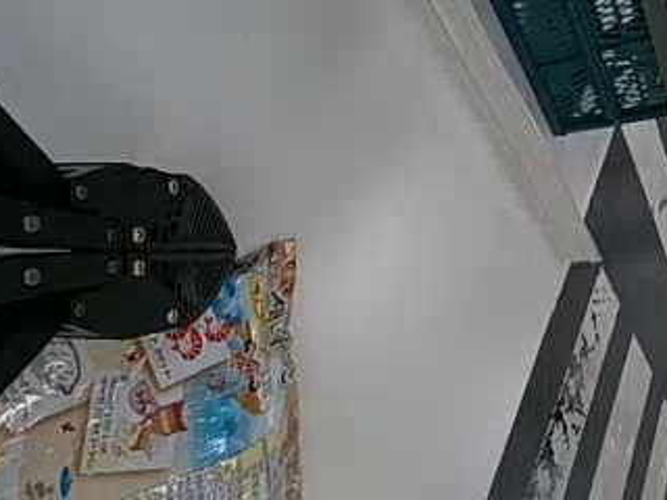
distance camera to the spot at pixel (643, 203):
112.5 inches
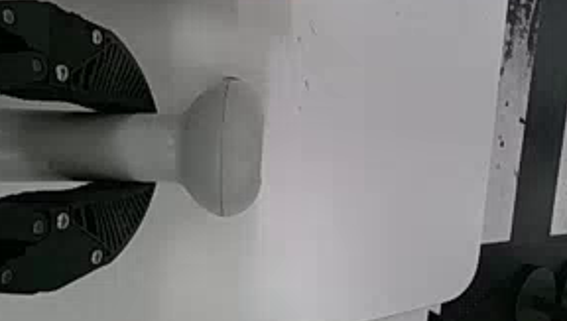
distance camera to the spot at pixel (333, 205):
12.3 inches
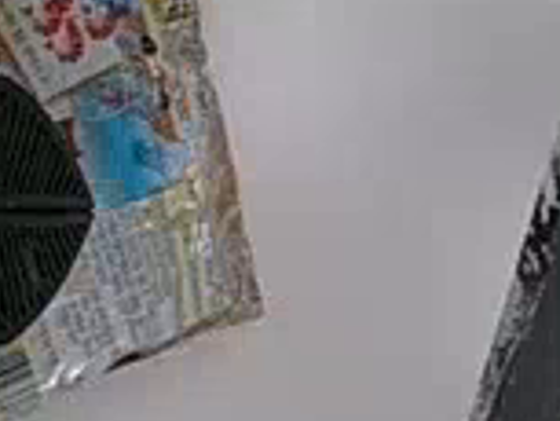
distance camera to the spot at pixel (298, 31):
15.8 inches
